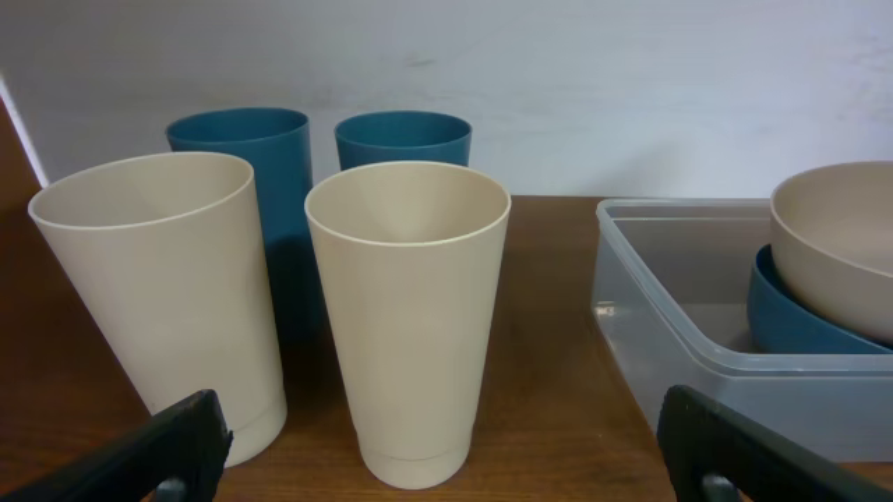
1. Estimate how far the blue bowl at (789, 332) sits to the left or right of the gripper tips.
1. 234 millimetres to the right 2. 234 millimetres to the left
1
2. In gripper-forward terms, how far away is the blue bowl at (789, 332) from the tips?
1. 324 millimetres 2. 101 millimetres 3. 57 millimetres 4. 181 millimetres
4
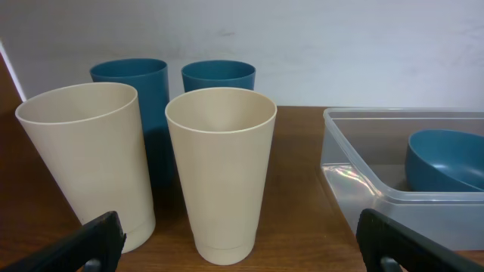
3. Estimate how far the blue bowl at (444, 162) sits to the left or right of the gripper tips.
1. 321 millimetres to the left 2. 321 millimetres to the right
2
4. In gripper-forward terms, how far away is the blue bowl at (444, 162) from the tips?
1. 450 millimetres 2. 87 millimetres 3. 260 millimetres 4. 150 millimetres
3
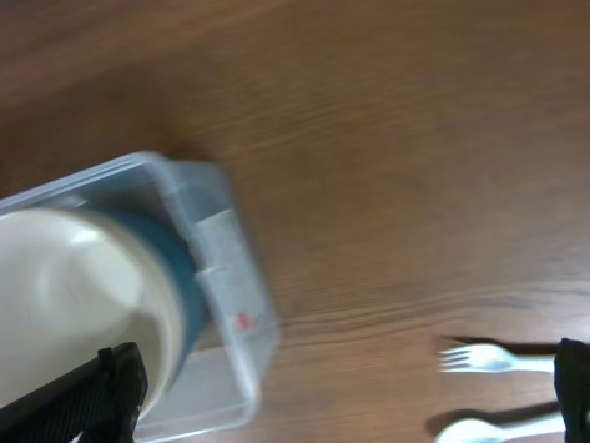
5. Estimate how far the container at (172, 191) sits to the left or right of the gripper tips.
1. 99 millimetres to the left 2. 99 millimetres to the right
1
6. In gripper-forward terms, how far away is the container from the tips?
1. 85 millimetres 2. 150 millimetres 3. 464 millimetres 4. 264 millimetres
2
